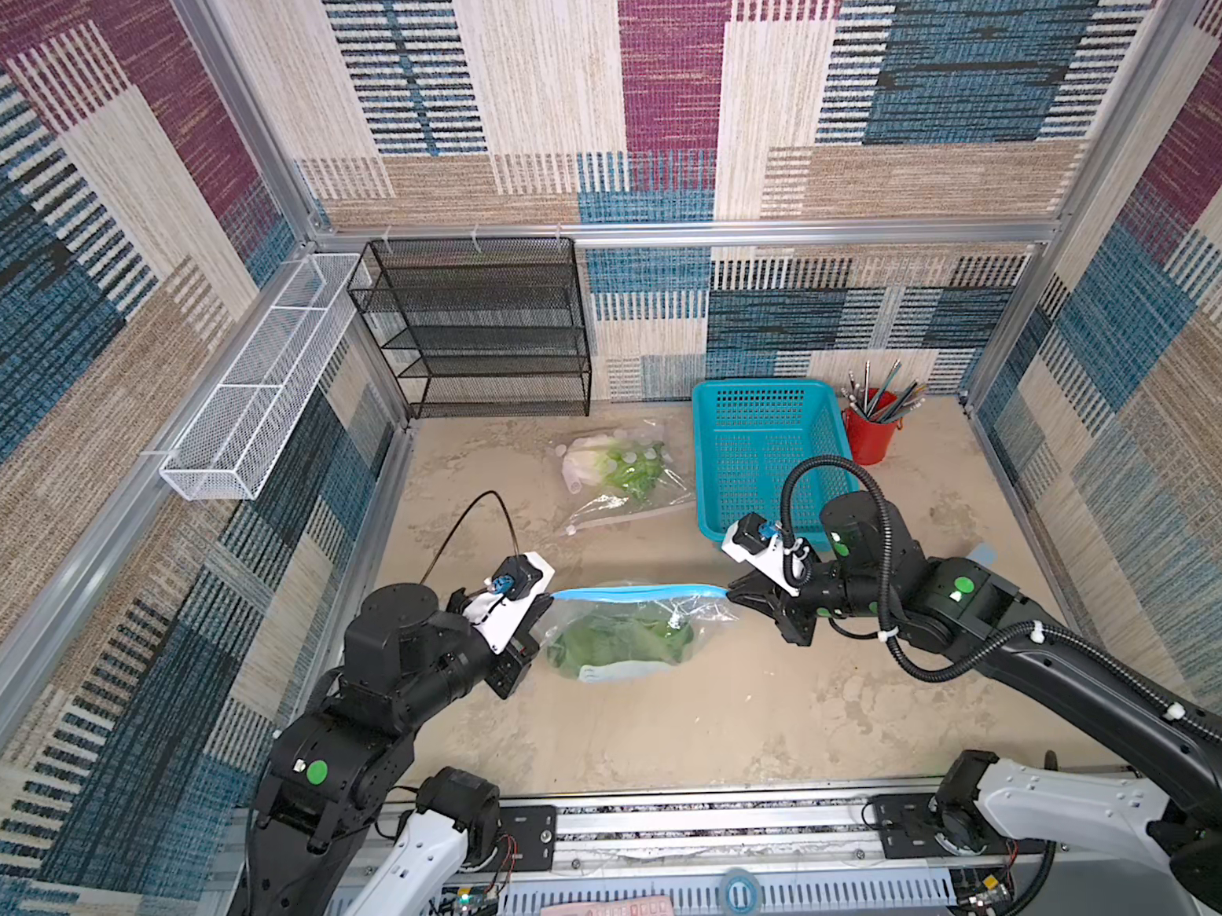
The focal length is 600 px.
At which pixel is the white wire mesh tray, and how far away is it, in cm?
(235, 444), 71.8 cm
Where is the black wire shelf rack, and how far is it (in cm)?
(507, 313), 110.0 cm
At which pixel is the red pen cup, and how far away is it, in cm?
(872, 436), 109.4 cm
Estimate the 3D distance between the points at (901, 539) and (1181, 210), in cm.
62.5
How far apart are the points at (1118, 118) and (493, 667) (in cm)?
106.6
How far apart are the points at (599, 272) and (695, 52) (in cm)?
36.7
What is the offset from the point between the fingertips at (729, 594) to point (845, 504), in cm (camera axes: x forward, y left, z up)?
-13.6, -9.6, 11.5
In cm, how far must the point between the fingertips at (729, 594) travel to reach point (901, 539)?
23.1
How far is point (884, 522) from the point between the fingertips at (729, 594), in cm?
23.7
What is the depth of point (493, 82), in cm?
79.2
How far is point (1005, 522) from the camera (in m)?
1.052
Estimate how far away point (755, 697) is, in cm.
85.7
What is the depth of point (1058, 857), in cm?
73.0
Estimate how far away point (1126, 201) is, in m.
0.845
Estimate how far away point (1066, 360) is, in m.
0.979
